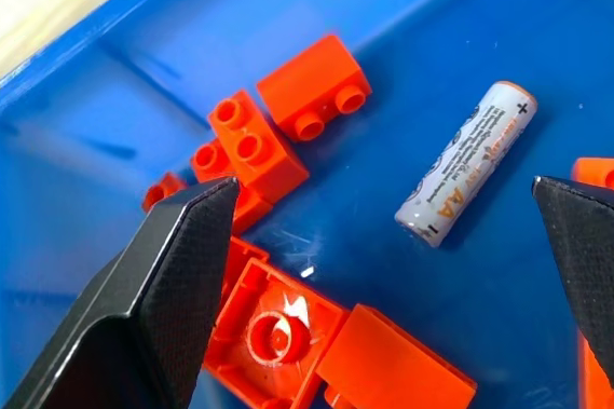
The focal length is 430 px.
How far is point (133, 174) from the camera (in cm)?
15.5
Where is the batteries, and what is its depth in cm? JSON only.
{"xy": [467, 162], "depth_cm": 12.8}
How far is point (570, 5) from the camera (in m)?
0.15
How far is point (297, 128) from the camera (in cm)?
14.9
